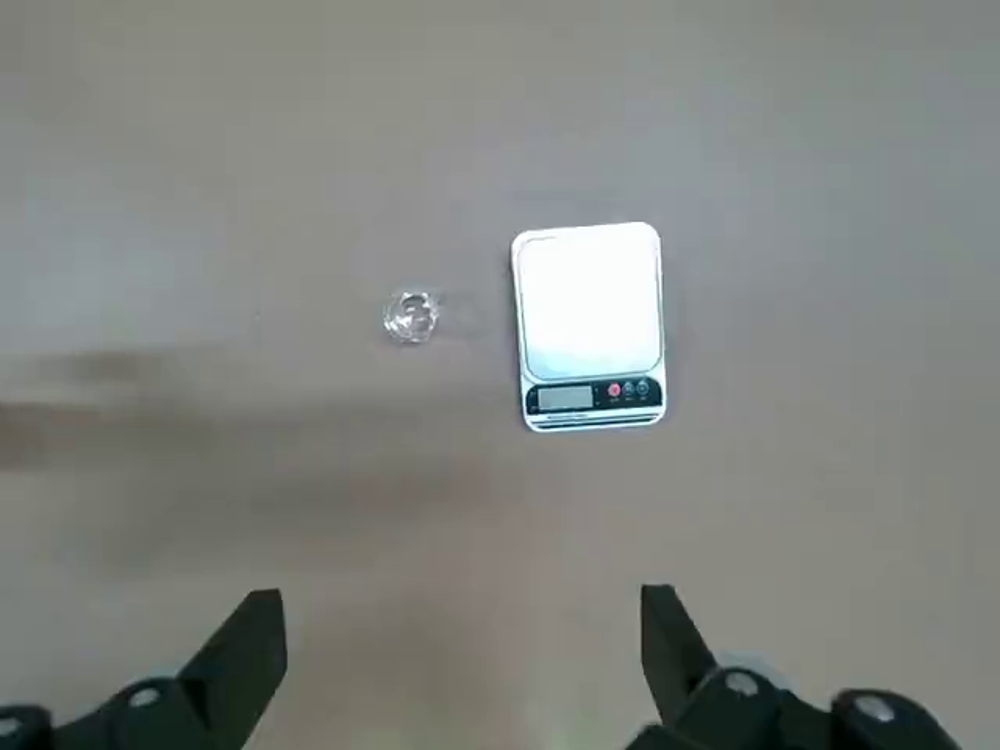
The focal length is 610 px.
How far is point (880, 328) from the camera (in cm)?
62.8
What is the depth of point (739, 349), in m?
0.631
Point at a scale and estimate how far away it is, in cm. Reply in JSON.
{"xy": [588, 282], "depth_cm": 59.2}
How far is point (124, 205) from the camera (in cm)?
61.7
